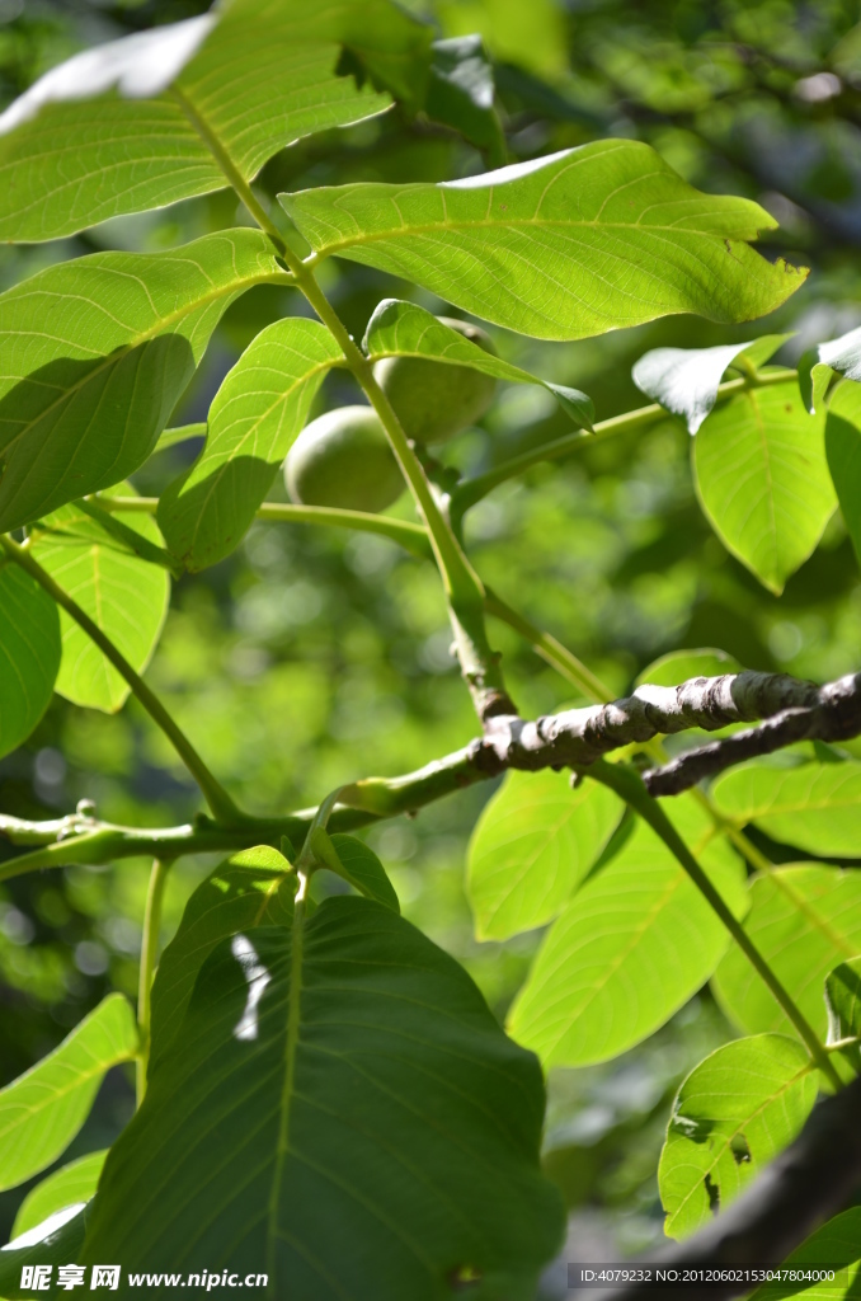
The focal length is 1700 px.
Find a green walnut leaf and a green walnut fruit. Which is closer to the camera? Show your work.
Green walnut leaf: pixel (556, 242), depth ≈ 40.0 cm
Green walnut fruit: pixel (437, 389), depth ≈ 52.8 cm
Depths: 40.0 < 52.8
Closer: green walnut leaf
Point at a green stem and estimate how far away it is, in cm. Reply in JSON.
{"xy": [433, 520], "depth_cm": 46.5}
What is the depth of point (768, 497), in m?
0.528
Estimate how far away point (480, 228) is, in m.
0.401
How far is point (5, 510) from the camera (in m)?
0.403
